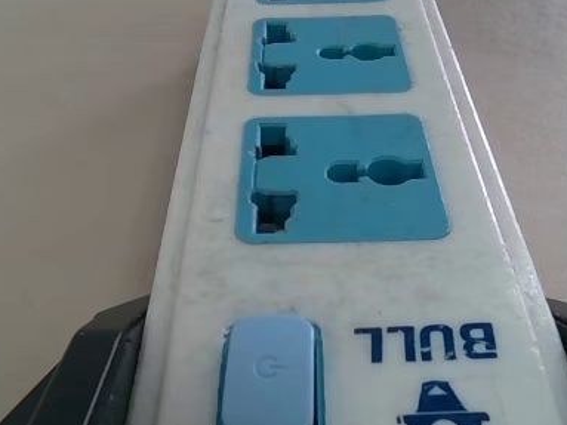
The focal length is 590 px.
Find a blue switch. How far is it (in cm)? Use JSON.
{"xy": [270, 388], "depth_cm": 6.8}
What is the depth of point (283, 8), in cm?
13.9
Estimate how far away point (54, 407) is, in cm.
6.6
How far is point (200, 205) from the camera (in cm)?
9.4
